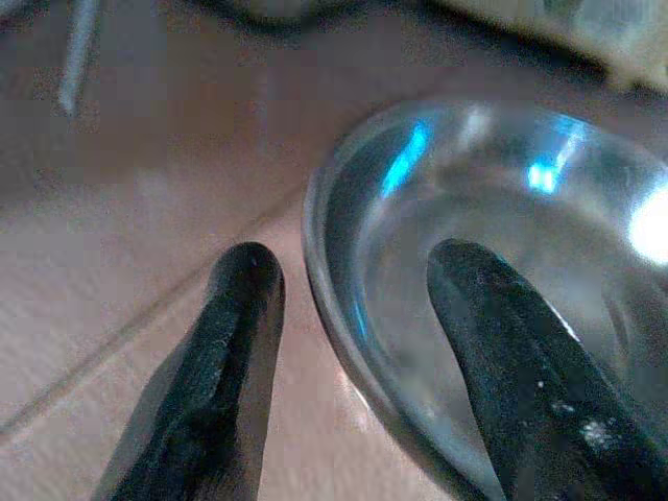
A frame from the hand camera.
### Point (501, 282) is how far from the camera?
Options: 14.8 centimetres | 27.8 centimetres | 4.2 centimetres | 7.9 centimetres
7.9 centimetres

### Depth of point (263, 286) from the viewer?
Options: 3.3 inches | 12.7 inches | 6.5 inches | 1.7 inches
3.3 inches

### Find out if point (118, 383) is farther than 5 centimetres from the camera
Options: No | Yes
Yes

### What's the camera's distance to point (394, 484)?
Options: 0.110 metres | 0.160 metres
0.110 metres

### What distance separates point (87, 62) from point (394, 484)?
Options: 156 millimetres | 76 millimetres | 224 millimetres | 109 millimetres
224 millimetres

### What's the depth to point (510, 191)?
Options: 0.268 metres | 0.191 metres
0.191 metres

